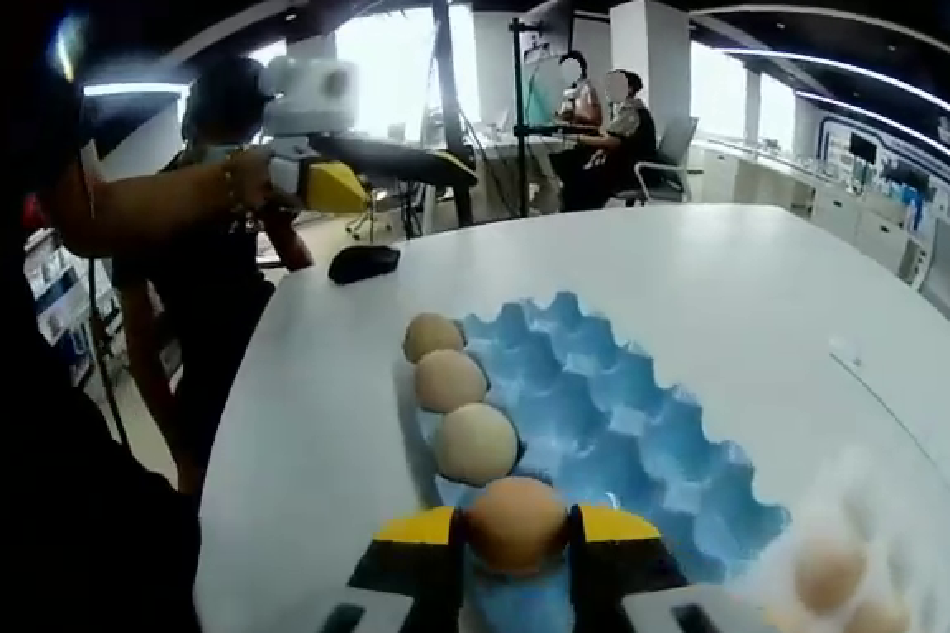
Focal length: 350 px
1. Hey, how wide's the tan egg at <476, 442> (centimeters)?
3.8cm
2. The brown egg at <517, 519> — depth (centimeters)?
9.8cm
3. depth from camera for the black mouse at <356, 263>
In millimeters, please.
400mm
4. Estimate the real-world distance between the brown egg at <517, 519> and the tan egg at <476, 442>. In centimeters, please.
5.5cm
